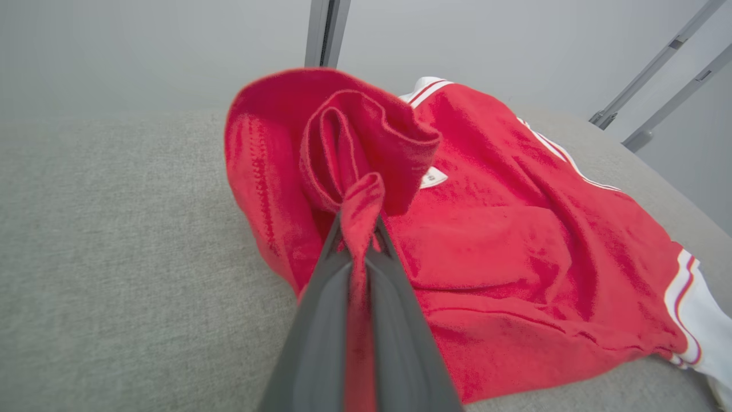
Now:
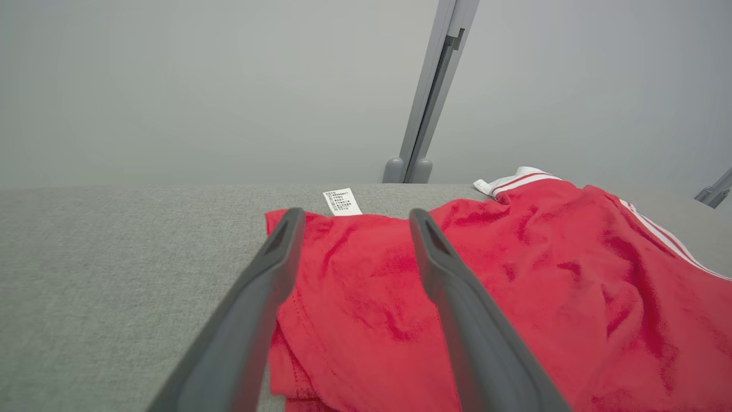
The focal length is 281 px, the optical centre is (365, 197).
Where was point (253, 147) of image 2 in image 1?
[106, 68]
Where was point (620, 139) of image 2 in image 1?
[531, 64]
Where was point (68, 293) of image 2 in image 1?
out of view
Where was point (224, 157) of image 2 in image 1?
[69, 84]
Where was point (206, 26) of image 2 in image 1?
out of view
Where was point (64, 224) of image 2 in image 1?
out of view
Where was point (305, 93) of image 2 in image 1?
out of view
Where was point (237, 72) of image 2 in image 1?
out of view
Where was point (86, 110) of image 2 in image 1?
out of view
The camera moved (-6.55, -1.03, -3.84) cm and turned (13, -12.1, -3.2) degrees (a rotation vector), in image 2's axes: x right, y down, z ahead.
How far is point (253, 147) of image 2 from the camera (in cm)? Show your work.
Match in image 1: (106, 68)
Lens distortion: too large to triangulate
Depth ≈ 55.4 cm
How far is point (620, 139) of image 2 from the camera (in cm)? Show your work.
Match in image 1: (531, 64)
Lens distortion: too large to triangulate
Depth ≈ 67.1 cm
